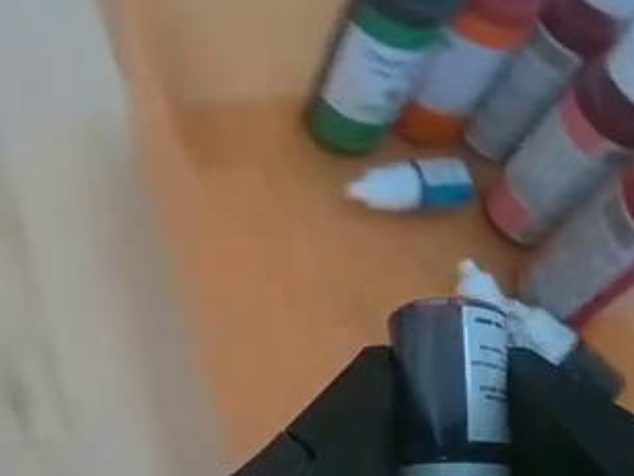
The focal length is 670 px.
1. Report the point-to-point distance between point (11, 167) and point (482, 450). I need it in mm.
That's roughly 189 mm.
2. What's the distance from my viewpoint to point (431, 126), in mm?
The depth is 267 mm.
3. how far away is point (320, 25) from point (52, 369)
I need it in mm.
Approximately 145 mm.
4. farther from camera: point (52, 369) than point (482, 450)? (yes/no)
Yes
